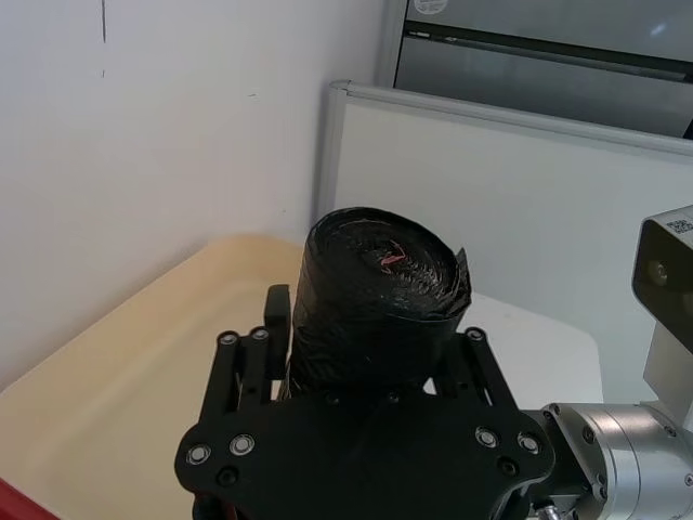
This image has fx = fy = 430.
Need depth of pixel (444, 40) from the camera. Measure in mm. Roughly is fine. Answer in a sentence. It's 881 millimeters away.
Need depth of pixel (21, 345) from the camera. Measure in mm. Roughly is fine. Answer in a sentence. It's 360 millimeters away.
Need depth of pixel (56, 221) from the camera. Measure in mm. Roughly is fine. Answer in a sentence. It's 354 millimeters away.
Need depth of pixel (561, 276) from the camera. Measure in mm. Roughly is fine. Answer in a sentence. It's 790 millimeters away.
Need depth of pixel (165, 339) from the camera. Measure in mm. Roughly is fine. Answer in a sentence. It's 476 millimeters away.
